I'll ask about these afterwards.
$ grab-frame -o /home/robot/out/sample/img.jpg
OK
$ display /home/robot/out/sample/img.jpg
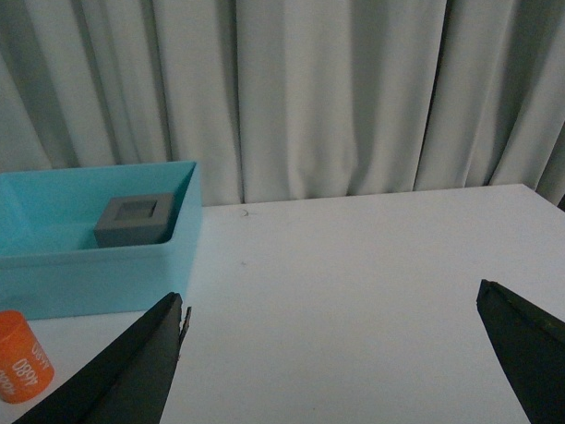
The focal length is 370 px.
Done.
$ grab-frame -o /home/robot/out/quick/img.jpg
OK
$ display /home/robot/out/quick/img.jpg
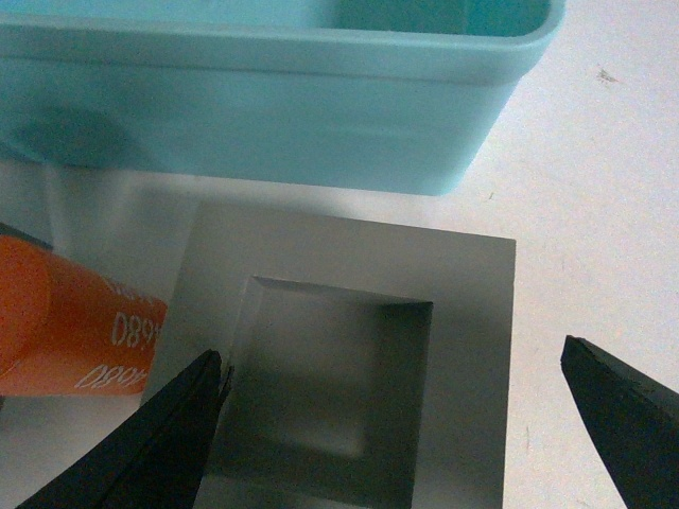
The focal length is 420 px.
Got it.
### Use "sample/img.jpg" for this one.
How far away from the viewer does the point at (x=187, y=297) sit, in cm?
Roughly 48.3 centimeters.

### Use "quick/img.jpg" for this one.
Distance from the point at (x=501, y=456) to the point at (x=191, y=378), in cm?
Roughly 7.2 centimeters.

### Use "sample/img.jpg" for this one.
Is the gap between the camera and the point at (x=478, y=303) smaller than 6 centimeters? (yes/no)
No.

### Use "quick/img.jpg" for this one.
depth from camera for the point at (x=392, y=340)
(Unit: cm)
Roughly 11.6 centimeters.

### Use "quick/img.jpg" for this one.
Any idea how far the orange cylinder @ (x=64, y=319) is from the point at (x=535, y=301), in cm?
Roughly 18.4 centimeters.

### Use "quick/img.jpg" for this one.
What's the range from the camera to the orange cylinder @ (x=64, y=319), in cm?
Roughly 12.5 centimeters.

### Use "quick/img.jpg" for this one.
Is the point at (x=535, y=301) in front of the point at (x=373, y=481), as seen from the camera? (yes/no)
No.

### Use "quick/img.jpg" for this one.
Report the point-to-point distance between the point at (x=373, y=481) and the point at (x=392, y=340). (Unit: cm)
Roughly 3.6 centimeters.

